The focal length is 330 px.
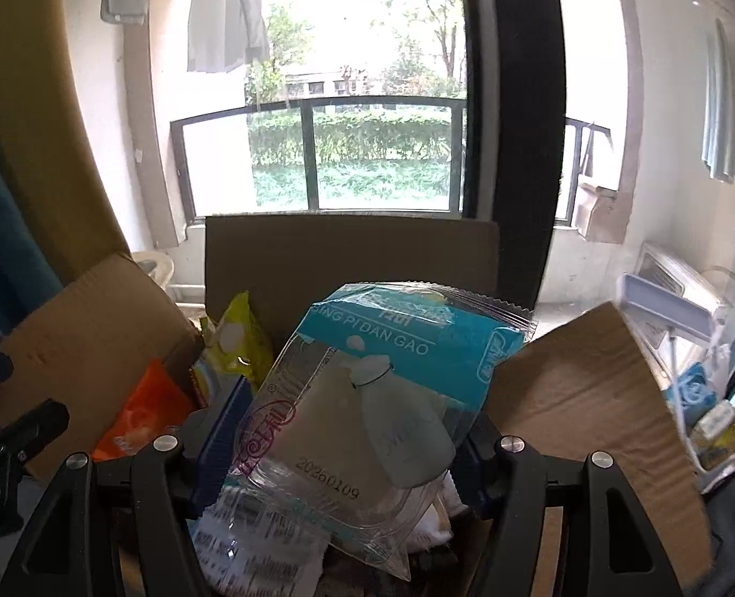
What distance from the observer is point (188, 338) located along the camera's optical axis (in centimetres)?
28.7

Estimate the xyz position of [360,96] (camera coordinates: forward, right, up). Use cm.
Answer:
(137.7, -1.5, 96.9)

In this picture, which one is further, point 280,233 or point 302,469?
point 280,233

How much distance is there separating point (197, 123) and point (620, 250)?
8.552 feet

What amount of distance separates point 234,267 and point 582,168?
6.673ft

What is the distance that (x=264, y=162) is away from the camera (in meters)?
1.562

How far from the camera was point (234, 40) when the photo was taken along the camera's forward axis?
0.673 metres

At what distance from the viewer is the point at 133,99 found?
1.154m

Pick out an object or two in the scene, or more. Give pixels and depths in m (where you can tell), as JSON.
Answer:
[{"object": "open brown cardboard box", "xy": [351, 255], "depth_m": 0.266}, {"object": "clear cake packet", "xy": [343, 422]}]

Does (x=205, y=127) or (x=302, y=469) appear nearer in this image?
(x=302, y=469)

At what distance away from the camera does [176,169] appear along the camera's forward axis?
1.528 meters

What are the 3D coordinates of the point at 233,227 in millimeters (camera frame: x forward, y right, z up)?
(281, -123, 65)

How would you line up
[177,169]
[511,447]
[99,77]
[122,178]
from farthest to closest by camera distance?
[177,169] → [122,178] → [99,77] → [511,447]

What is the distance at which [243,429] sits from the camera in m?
0.091

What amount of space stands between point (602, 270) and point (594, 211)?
430 mm

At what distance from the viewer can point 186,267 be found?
1.794 m

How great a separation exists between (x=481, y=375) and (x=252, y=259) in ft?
0.785

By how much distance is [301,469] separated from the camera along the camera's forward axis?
8.5 centimetres
